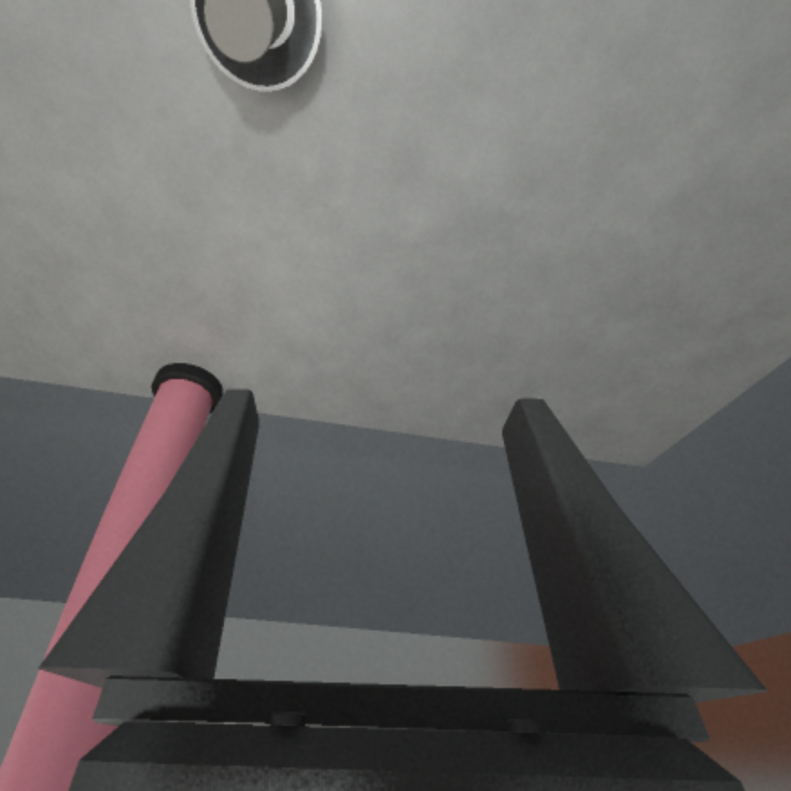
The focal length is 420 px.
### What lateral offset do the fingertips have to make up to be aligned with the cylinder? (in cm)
7.3 centimeters to the left

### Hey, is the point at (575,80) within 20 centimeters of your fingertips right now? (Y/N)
N

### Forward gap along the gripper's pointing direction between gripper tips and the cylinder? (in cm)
23.8 centimeters

